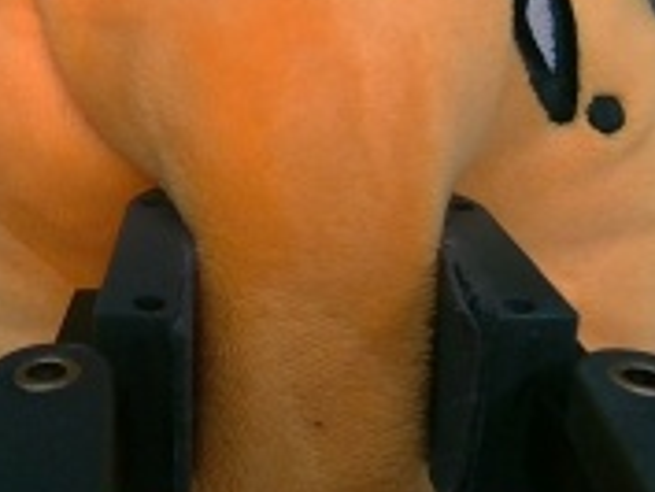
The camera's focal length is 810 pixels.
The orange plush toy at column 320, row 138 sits 0.087 meters from the camera.
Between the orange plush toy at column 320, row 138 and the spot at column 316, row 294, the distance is 0.017 meters.
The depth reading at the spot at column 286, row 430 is 0.091 meters.
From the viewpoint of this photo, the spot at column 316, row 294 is 0.089 meters away.
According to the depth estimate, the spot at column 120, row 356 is 0.075 meters from the camera.
